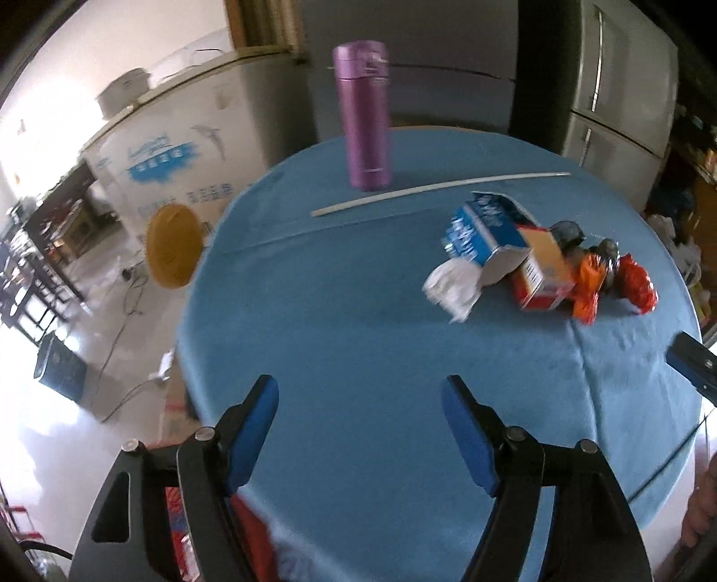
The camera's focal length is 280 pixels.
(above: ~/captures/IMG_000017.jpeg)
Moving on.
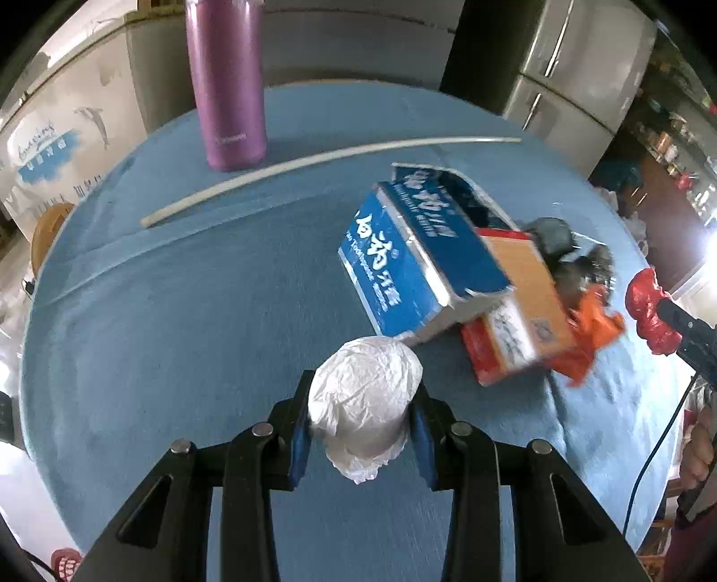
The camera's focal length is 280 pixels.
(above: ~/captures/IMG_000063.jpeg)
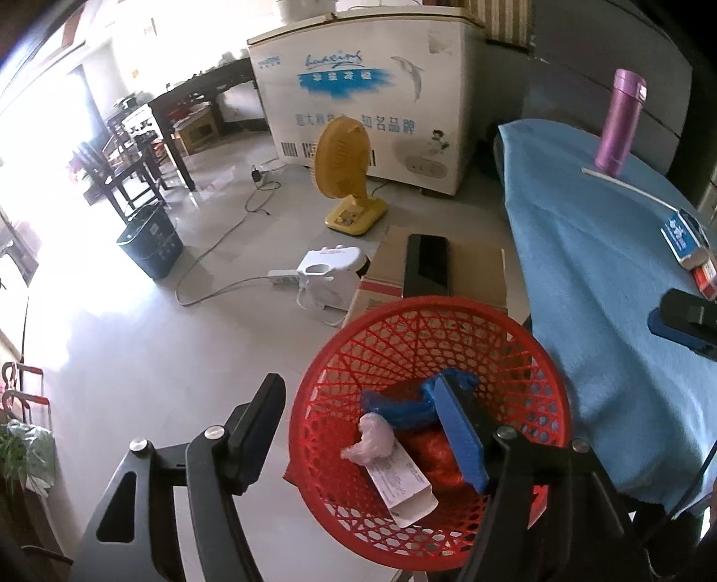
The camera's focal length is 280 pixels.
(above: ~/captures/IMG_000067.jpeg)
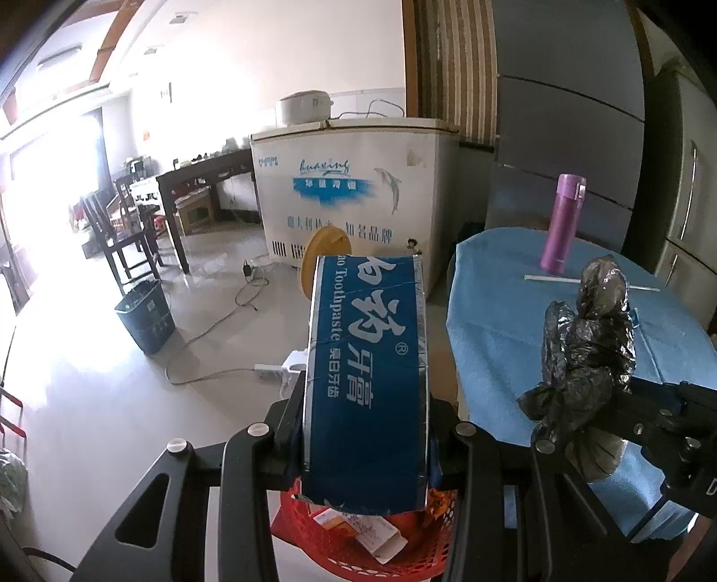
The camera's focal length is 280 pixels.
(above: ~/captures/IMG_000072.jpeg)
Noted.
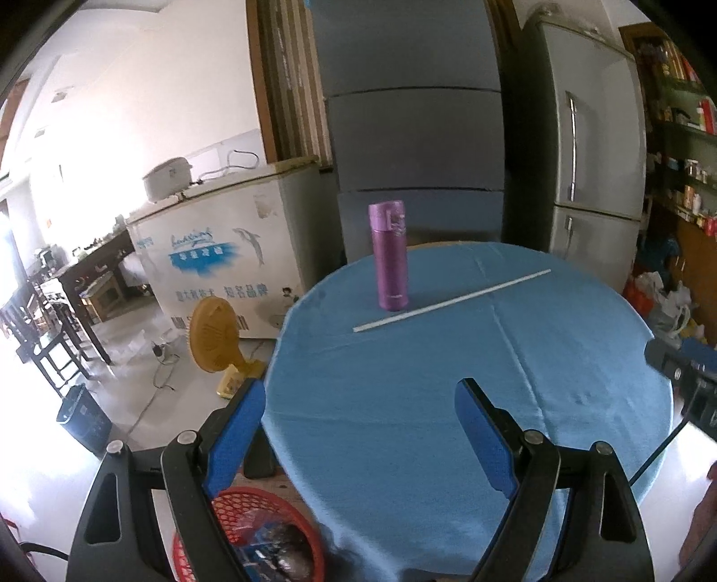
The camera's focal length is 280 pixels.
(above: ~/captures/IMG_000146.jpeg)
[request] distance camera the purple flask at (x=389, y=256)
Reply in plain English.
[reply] Roughly 19.2 inches.
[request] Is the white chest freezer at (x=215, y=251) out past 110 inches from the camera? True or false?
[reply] false
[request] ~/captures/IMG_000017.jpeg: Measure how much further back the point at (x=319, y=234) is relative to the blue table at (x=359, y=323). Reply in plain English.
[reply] Around 3.1 inches, I think.
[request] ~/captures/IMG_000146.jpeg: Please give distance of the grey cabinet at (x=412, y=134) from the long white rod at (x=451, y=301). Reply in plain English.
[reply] Somewhere around 21.1 inches.
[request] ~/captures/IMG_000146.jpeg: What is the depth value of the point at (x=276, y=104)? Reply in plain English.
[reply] 50.8 inches or so.
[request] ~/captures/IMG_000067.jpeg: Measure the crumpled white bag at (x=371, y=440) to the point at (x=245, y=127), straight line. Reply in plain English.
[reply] My estimate is 115.6 inches.
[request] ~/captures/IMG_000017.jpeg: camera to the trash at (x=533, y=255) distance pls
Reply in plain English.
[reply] Roughly 8.4 inches.
